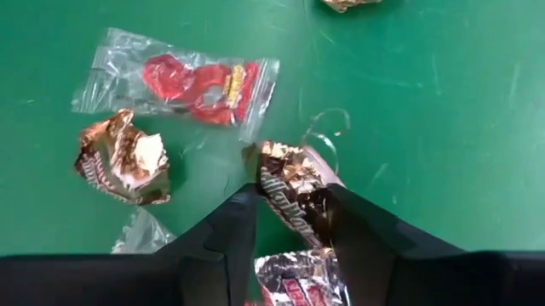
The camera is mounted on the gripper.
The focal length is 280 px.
<question>To give the gold-brown candy at pixel (x=289, y=189) more sideways clearance from the red candy at pixel (x=194, y=81), which way should the gold-brown candy at pixel (x=289, y=189) be slid in the image, right or left?</question>
<answer>right</answer>
<question>When swapping the gold-brown candy at pixel (x=289, y=189) and the red candy at pixel (x=194, y=81), which object travels toward the right of the frame: the red candy at pixel (x=194, y=81) or the gold-brown candy at pixel (x=289, y=189)?</question>
<answer>the red candy</answer>
